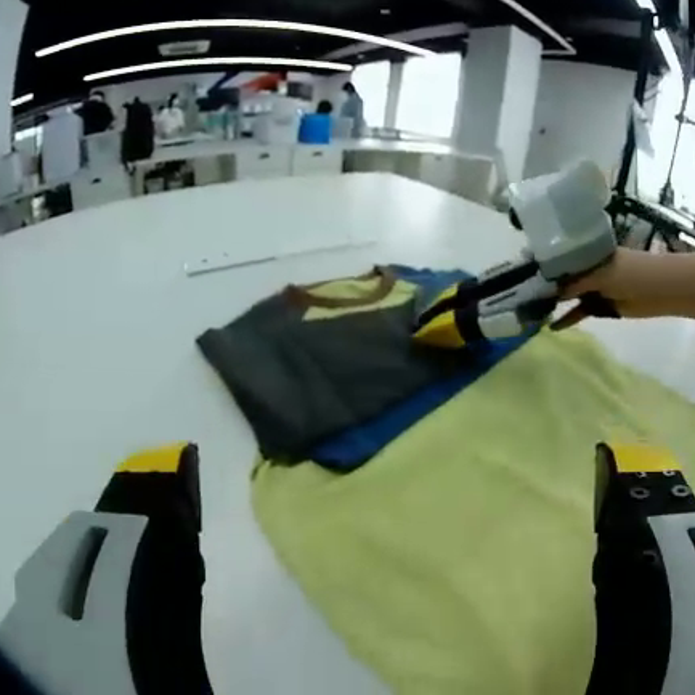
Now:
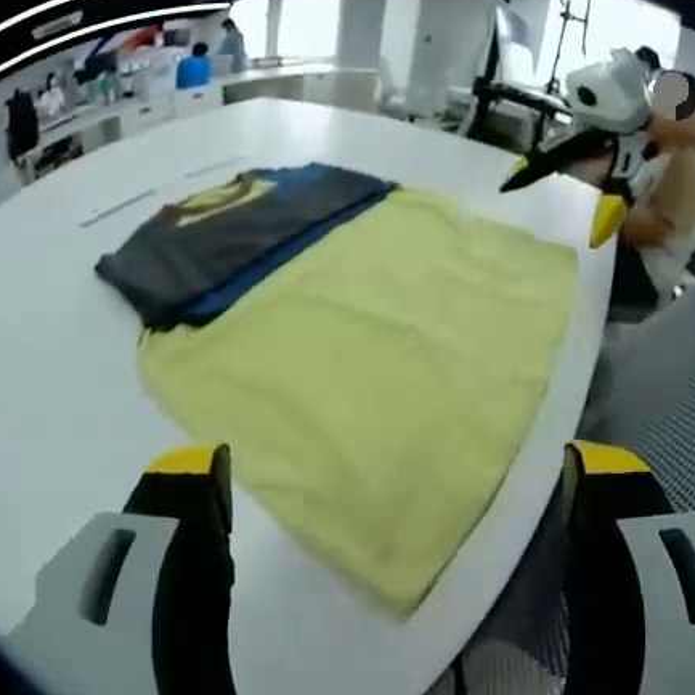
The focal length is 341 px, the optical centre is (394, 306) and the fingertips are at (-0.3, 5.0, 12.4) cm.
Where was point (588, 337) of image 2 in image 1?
out of view
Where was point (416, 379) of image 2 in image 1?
[576, 570]
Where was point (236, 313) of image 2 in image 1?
[384, 463]
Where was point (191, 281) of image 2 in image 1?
[327, 408]
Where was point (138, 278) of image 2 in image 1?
[256, 381]
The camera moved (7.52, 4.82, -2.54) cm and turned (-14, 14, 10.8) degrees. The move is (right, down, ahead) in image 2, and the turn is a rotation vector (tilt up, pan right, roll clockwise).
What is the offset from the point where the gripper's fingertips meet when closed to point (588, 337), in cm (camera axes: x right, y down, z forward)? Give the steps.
Same point in image 1: out of view, so can't triangulate
Depth by eye ≈ 25.4 cm
Right of the camera ≈ 16.4 cm
Down from the camera ≈ 2.6 cm
Offset = (right, down, depth) − fingertips = (16.4, 2.6, 25.4) − (-0.3, 5.0, 12.4) = (16.7, -2.4, 13.0) cm
Would closing now pinch that exact spot? no
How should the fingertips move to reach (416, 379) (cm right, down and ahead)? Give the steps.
Same point in image 1: (576, 570)
Lens distortion: too large to triangulate
Depth by eye ≈ 21.1 cm
Right of the camera = (x − centre x) × depth ÷ focal length = (416 − 394) × 21.1 ÷ 341 = 1.4 cm
Down from the camera = (y − centre y) × depth ÷ focal length = (379 − 306) × 21.1 ÷ 341 = 4.5 cm
Offset = (right, down, depth) − fingertips = (1.4, 4.5, 21.1) − (-0.3, 5.0, 12.4) = (1.7, -0.5, 8.7) cm
Would closing now pinch that exact spot? no
